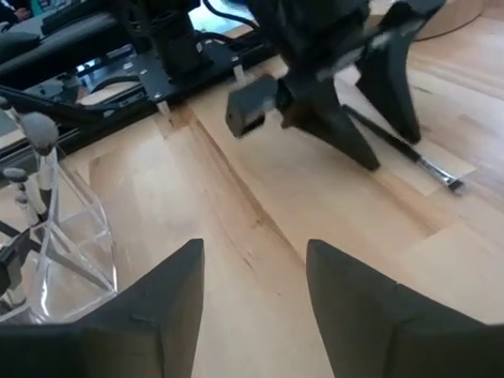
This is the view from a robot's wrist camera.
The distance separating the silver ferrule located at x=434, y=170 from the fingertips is 8 inches.
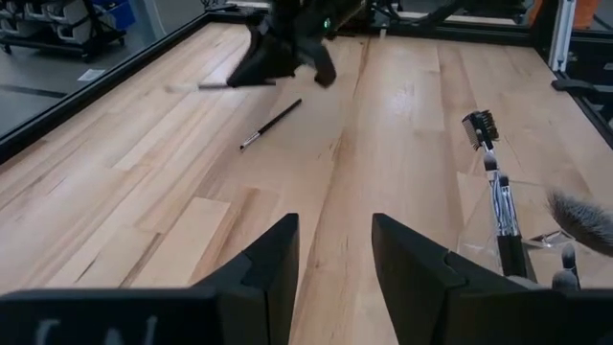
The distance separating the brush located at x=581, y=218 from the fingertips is 5 inches.
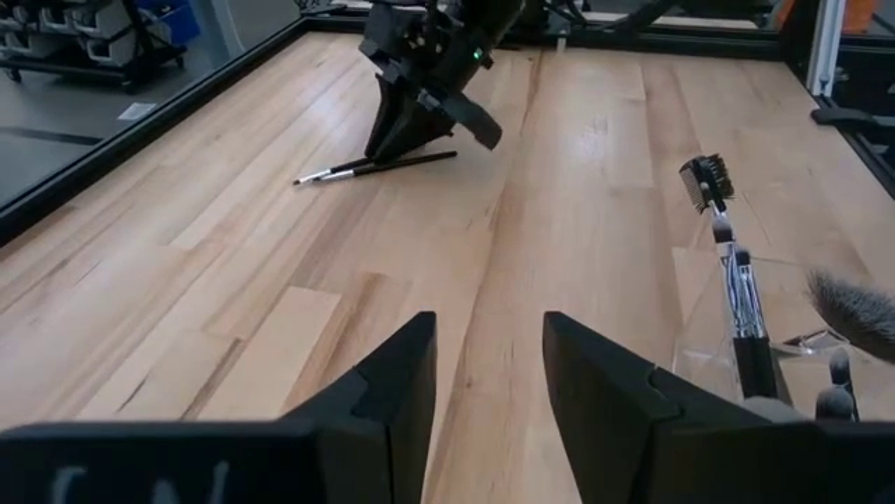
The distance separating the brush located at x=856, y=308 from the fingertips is 5 inches.
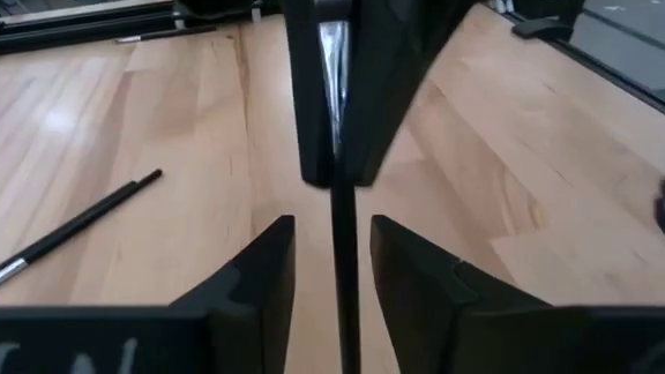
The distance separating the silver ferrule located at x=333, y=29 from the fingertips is 2 inches.
